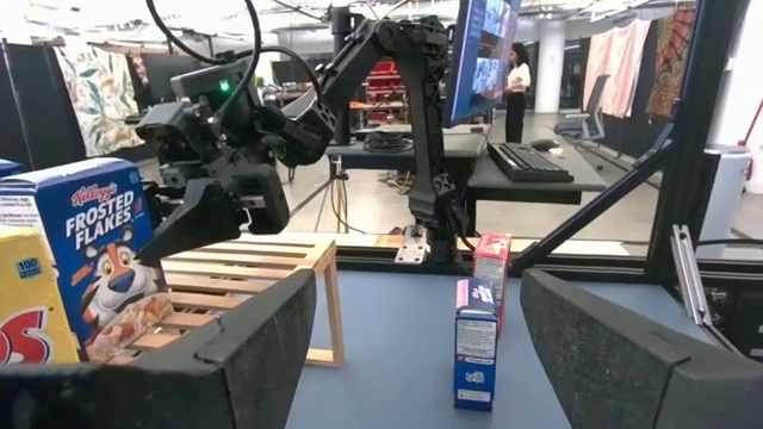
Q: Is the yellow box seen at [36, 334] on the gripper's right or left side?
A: Left
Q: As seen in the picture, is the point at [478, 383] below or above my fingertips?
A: Below
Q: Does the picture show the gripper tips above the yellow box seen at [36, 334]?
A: Yes
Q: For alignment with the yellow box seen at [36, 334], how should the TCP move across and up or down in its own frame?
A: Left by 5.8 inches, down by 1.5 inches
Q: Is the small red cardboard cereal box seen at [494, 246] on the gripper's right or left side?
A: Right
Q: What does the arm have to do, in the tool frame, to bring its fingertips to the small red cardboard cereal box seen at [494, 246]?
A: Right by 5.2 inches, down by 6.0 inches, forward by 14.5 inches
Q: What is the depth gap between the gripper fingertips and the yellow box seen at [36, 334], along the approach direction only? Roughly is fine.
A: 1 inch
